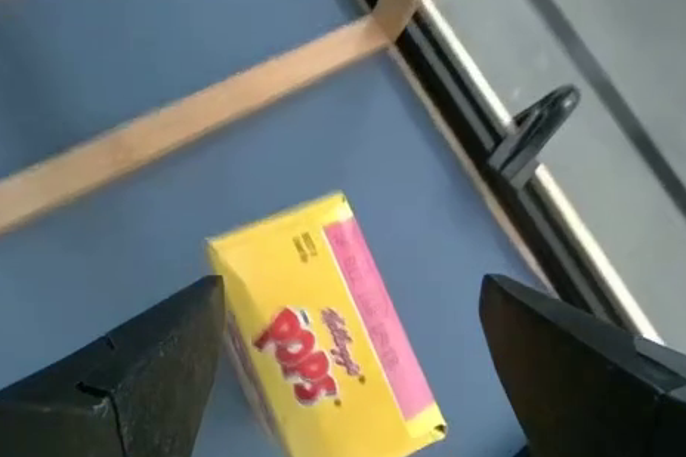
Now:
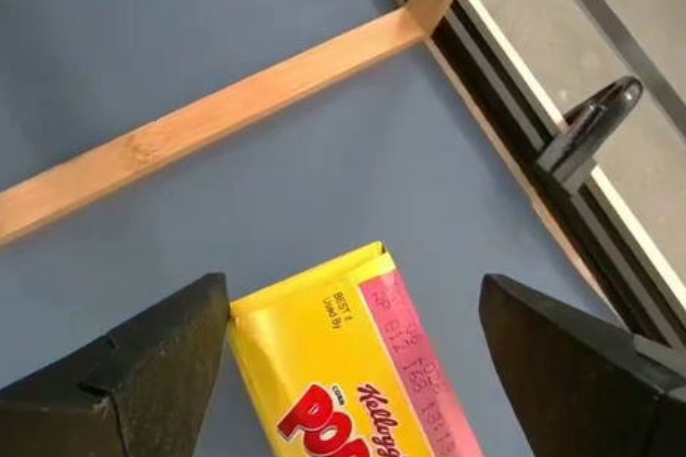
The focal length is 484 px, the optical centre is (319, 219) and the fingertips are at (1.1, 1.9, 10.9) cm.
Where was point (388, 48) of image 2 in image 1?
[354, 54]
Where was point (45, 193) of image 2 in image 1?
[32, 188]
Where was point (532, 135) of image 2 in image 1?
[484, 136]
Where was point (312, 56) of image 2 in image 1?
[285, 62]
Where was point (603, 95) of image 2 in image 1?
[547, 101]
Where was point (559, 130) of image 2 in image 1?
[508, 133]
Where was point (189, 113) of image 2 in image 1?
[170, 113]
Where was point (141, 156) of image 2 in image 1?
[124, 153]
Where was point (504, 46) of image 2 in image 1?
[461, 54]
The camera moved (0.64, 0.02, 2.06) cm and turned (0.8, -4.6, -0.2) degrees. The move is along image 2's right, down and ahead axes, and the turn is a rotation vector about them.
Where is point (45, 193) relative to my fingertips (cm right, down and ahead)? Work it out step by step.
In image 1: (32, 188)
Lens distortion: small
Without the rotation = (32, 188) rotated by (-0.8, 4.6, 0.2) degrees = (83, 195)
Parallax in x = 83 − 45 = 38 px
Pixels from centre = 83 − 319 = -236 px
Depth = (focal length × move right − pixels from centre × move ahead) ÷ parallax = (484 × 0.64 − (-236) × 2.06) ÷ 38 = (309.76 − (-486.16)) ÷ 38 = 795.92 ÷ 38 = 20.9 cm
Right of the camera ≈ -12.0 cm
Down from the camera ≈ -1.2 cm
From the fingertips = (right, down, depth) − fingertips = (-12.0, -1.2, 20.9) − (1.1, 1.9, 10.9) = (-13.1, -3.1, 10.0) cm
If I closed now, would that point be between the fingertips? no
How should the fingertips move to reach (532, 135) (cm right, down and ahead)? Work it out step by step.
In image 1: (484, 136)
Lens distortion: small
Without the rotation = (484, 136) rotated by (-0.8, 4.6, 0.2) degrees = (529, 141)
Parallax in y = 141 − 135 = 6 px, too small to triangulate
Depth ≈ 25.7 cm
Right of the camera = (x − centre x) × depth ÷ focal length = (532 − 319) × 25.7 ÷ 484 = 11.3 cm
Down from the camera = (y − centre y) × depth ÷ focal length = (135 − 219) × 25.7 ÷ 484 = -4.5 cm
From the fingertips = (right, down, depth) − fingertips = (11.3, -4.5, 25.7) − (1.1, 1.9, 10.9) = (10.2, -6.4, 14.8) cm
If I closed now, would that point be between the fingertips? no
